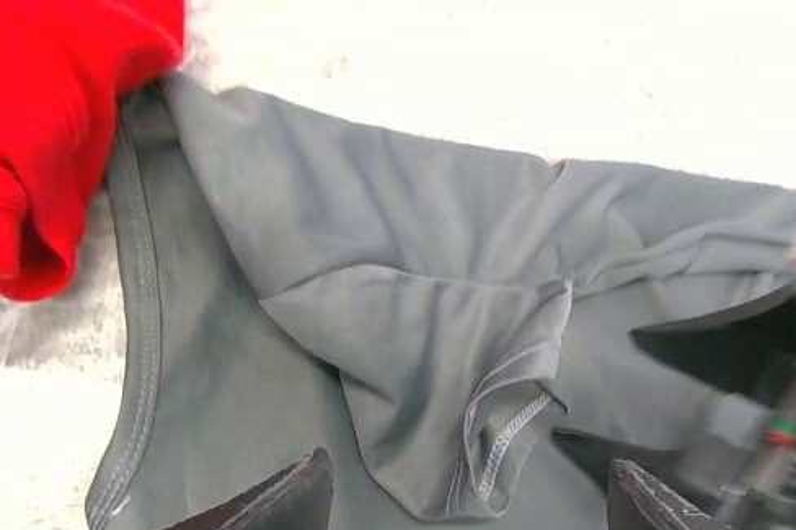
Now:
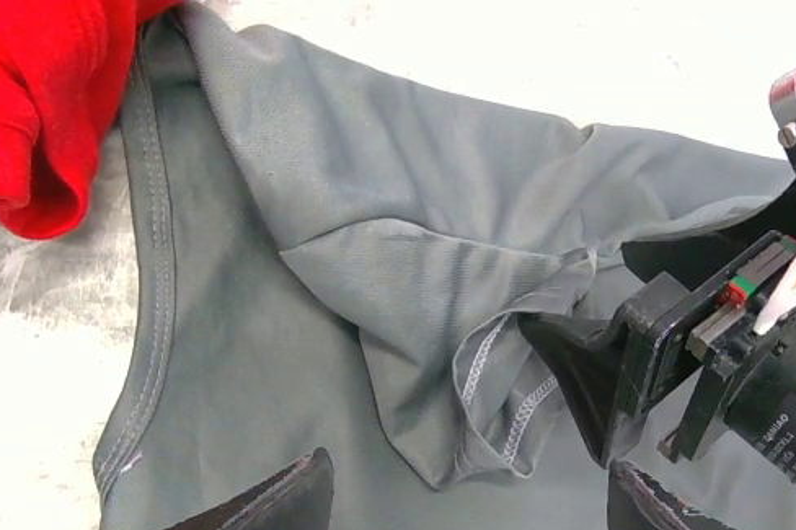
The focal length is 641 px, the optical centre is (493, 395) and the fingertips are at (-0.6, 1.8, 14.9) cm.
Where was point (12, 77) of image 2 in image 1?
[0, 163]
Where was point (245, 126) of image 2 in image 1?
[223, 185]
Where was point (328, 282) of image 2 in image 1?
[307, 327]
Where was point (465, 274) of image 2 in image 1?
[441, 312]
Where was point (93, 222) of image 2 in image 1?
[83, 278]
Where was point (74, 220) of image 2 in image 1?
[62, 282]
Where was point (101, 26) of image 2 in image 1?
[83, 110]
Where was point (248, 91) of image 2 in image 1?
[226, 152]
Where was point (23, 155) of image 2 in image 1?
[12, 231]
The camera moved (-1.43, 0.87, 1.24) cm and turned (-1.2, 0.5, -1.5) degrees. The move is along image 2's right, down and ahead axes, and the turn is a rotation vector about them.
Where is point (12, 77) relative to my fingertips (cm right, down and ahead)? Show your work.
Match in image 1: (0, 163)
Lens distortion: small
Corrected for the turn = (0, 163) rotated by (1.2, -0.5, 1.5) degrees = (-6, 133)
Shift in y = 133 - 77 = 56 px
Pixels from centre = 133 - 395 = -262 px
Depth = (focal length * move down - pixels from centre * move ahead) / shift = (641 * 0.87 - (-262) * 1.24) / 56 = (557.67 - (-324.88)) / 56 = 882.55 / 56 = 15.8 cm
Right of the camera: about -12.0 cm
Down from the camera: about -8.0 cm
From the fingertips = (right, down, depth) - fingertips = (-12.0, -8.0, 15.8) - (-0.6, 1.8, 14.9) = (-11.4, -9.8, 0.9) cm
Would closing now pinch that exact spot? no
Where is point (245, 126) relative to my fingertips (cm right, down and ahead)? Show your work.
Match in image 1: (223, 185)
Lens distortion: small
Corrected for the turn = (223, 185) rotated by (1.2, -0.5, 1.5) degrees = (220, 162)
Shift in y = 162 - 126 = 36 px
Pixels from centre = 162 - 395 = -233 px
Depth = (focal length * move down - pixels from centre * move ahead) / shift = (641 * 0.87 - (-233) * 1.24) / 36 = (557.67 - (-288.92)) / 36 = 846.59 / 36 = 23.5 cm
Right of the camera: about -9.2 cm
Down from the camera: about -10.0 cm
From the fingertips = (right, down, depth) - fingertips = (-9.2, -10.0, 23.5) - (-0.6, 1.8, 14.9) = (-8.6, -11.8, 8.6) cm
Would closing now pinch that exact spot? no
